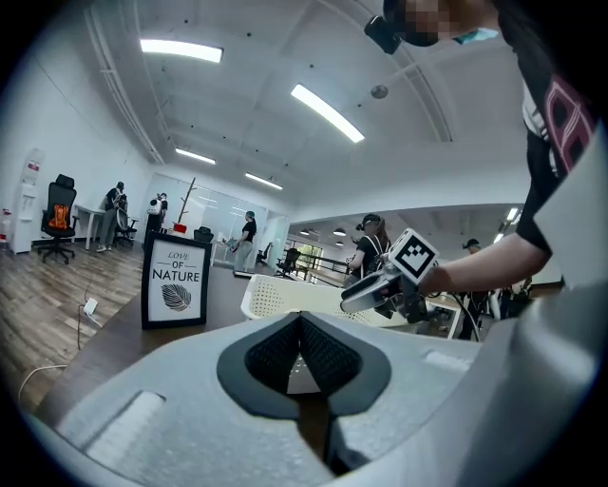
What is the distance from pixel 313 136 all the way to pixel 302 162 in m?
1.13

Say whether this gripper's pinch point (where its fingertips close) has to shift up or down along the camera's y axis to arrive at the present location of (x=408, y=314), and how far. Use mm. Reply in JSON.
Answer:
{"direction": "down", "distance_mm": 75}

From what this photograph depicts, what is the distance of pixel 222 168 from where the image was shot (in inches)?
174.71

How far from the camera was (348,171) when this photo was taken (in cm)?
369.5

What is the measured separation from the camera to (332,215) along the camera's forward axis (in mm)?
3900

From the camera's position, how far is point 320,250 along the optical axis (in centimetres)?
586.7

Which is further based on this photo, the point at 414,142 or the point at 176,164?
the point at 176,164

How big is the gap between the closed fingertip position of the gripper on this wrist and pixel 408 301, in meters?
0.20

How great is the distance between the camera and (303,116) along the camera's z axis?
2491mm

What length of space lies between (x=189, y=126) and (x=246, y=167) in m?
2.38

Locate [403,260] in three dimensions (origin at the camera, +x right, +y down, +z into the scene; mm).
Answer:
(160, 29, 197)

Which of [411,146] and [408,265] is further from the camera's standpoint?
[411,146]

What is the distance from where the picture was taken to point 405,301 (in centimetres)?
19.7

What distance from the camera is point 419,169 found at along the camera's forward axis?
2125mm

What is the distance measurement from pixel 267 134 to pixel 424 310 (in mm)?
4345

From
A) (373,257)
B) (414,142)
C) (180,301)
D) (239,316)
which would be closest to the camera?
(180,301)

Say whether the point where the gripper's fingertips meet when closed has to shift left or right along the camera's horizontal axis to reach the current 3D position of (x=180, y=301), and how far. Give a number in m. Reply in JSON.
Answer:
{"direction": "left", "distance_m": 0.285}

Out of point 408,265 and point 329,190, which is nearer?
point 408,265

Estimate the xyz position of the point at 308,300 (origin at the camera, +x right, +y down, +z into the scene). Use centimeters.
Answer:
(2.2, 17.9, 41.9)

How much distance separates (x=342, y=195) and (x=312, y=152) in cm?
146.9

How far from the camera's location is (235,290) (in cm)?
60.0

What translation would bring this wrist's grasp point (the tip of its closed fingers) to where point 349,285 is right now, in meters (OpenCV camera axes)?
(0.488, 0.404, 1.294)

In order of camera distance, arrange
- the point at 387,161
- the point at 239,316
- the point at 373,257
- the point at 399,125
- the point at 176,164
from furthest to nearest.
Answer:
the point at 176,164
the point at 387,161
the point at 399,125
the point at 373,257
the point at 239,316

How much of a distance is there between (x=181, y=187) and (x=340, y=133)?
16.394 ft

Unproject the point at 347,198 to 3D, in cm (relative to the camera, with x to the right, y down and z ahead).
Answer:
(121.2, -113.6, 358.6)

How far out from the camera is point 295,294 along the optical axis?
1.349 feet

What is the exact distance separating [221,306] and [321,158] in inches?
169.18
